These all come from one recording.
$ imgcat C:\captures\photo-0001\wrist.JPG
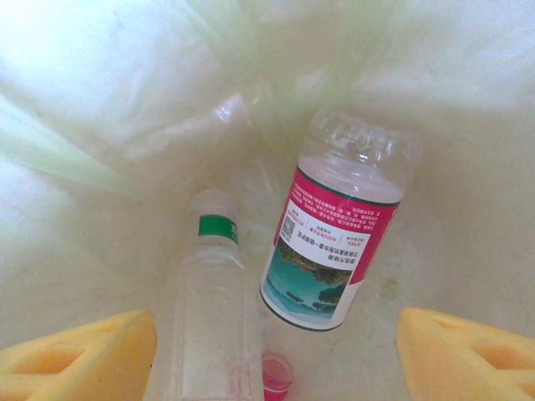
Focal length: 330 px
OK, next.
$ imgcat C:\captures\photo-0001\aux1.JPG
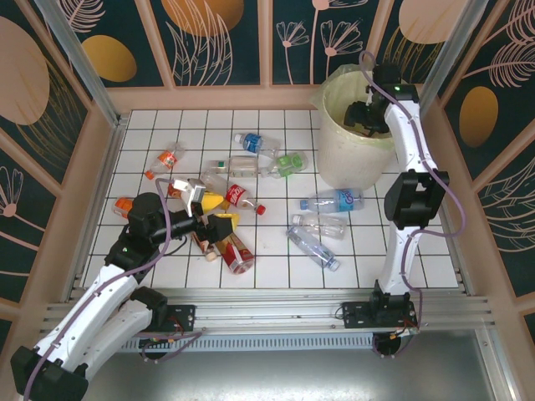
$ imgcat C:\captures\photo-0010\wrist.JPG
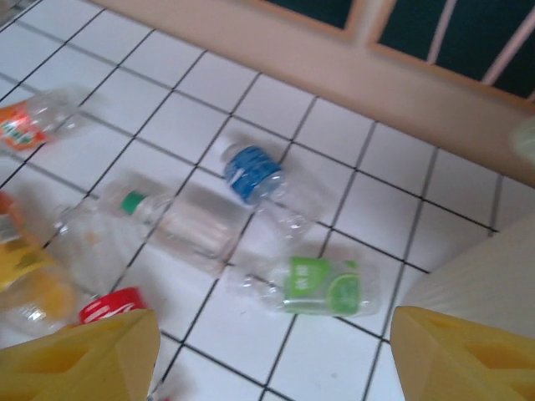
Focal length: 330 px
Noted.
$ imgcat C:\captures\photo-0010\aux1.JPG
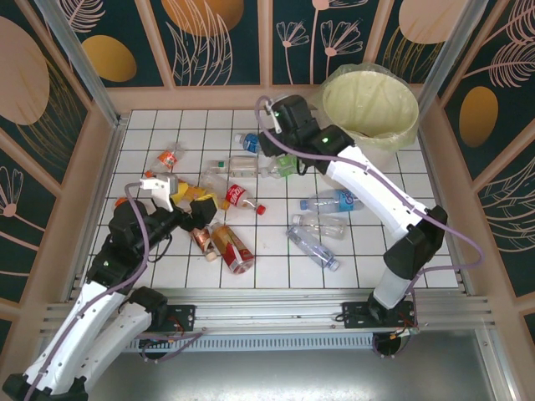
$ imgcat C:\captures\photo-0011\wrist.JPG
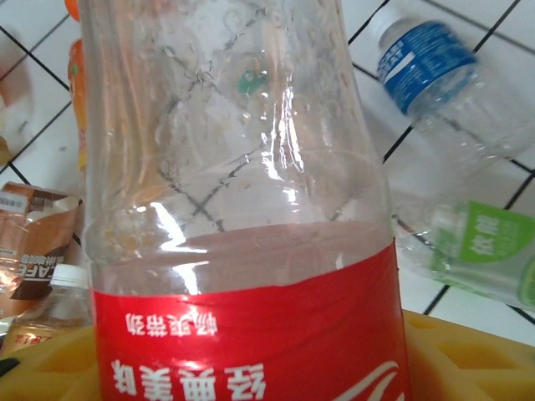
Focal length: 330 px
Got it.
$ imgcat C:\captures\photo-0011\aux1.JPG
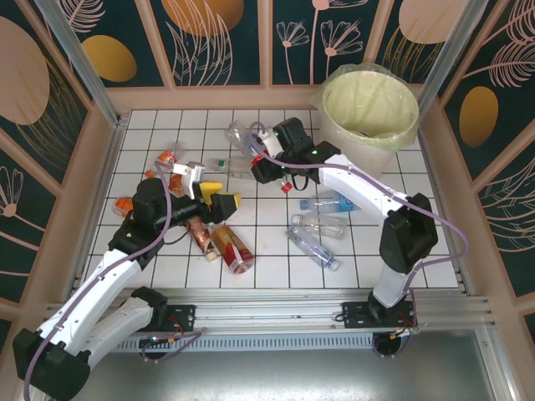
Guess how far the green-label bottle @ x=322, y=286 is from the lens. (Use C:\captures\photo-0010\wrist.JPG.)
It's about 13.3 inches away.
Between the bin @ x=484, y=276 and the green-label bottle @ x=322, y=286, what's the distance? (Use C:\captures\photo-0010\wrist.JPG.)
5.7 inches or so.
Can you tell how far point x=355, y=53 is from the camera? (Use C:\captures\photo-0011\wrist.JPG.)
It's about 12.6 inches away.
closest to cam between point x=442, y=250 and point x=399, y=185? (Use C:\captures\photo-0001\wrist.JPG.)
Point x=399, y=185, it seems.
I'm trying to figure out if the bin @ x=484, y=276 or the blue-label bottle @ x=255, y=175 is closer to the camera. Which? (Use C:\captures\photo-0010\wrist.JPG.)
That's the bin.
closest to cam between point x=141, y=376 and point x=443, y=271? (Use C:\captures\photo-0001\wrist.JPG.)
It's point x=141, y=376.
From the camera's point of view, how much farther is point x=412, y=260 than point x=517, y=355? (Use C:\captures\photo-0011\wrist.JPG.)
7.8 inches more distance.
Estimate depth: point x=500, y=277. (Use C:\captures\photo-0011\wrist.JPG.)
It's roughly 8.0 inches from the lens.
